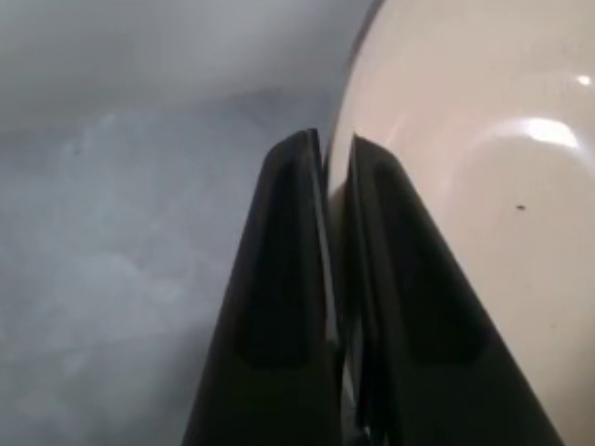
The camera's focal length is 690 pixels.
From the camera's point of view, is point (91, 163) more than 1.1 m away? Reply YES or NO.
NO
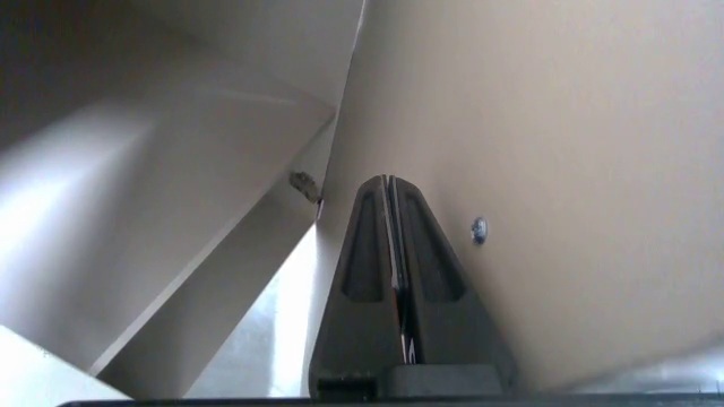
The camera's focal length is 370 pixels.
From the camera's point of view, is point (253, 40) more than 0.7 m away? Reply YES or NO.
NO
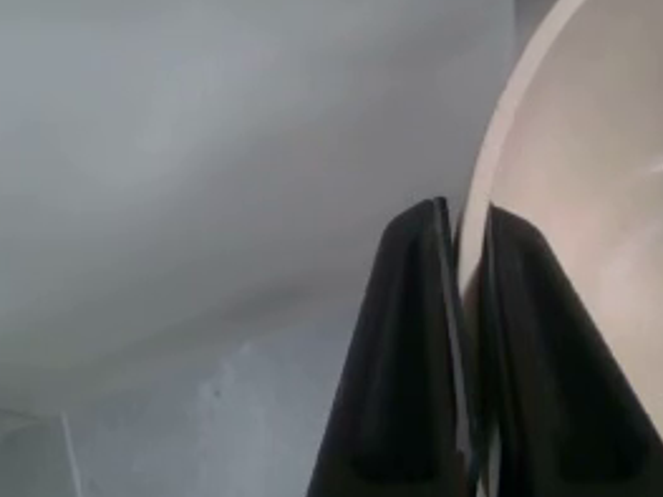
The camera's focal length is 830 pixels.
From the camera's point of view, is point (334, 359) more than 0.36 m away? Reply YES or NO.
YES
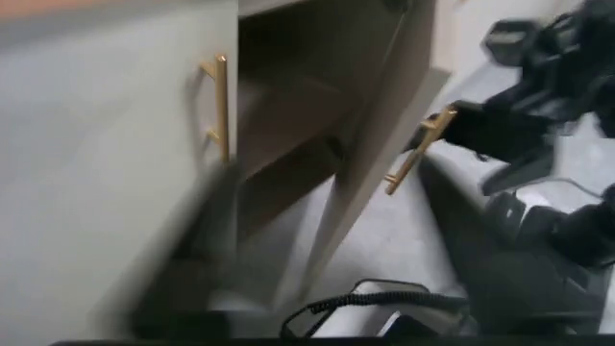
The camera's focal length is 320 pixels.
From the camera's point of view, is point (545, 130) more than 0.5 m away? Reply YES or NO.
NO
